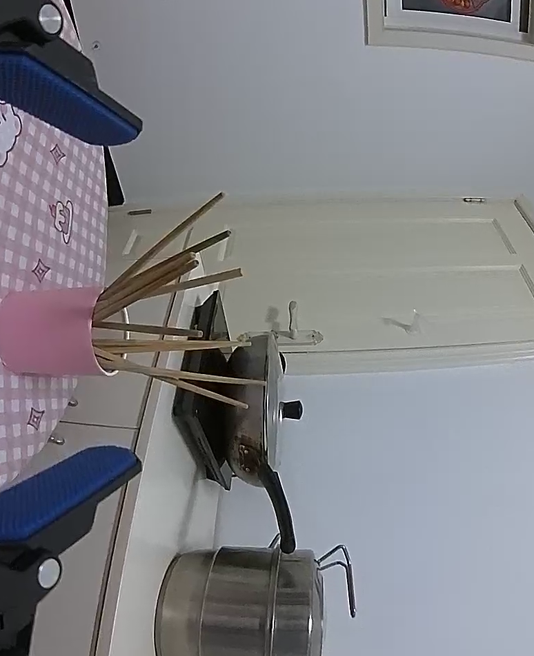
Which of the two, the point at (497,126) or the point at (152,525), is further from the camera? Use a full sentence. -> Between the point at (152,525) and the point at (497,126), the one that lies farther from the camera is the point at (497,126).
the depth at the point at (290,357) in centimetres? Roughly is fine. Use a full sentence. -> The point at (290,357) appears at a camera distance of 126 centimeters.
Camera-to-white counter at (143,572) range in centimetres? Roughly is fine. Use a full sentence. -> Measured from the camera, the white counter at (143,572) is 50 centimeters away.
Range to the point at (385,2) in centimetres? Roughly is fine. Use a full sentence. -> The camera is separated from the point at (385,2) by 129 centimeters.
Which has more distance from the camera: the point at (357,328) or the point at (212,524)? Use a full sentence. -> Between the point at (212,524) and the point at (357,328), the object deeper in the scene is the point at (357,328).
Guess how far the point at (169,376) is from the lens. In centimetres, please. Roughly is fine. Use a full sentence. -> Along the camera's viewing axis, the point at (169,376) is 39 centimeters out.
